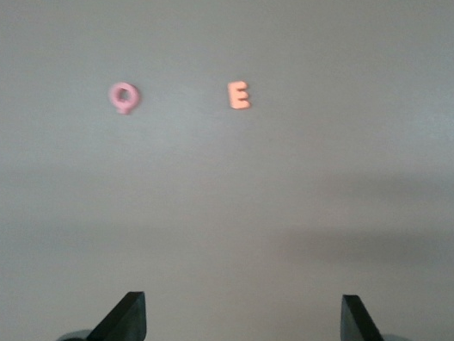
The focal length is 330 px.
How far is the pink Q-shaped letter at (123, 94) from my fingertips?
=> 13.5 inches
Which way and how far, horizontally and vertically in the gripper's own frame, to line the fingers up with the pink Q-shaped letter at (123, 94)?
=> left by 6.5 inches, up by 6.0 inches
